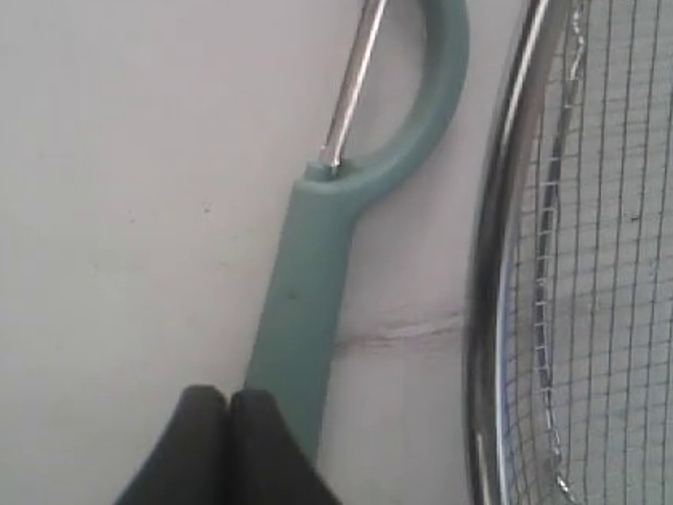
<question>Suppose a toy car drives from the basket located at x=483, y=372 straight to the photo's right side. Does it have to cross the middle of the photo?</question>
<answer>No</answer>
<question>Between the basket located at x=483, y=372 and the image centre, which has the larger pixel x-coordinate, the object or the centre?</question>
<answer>The object</answer>
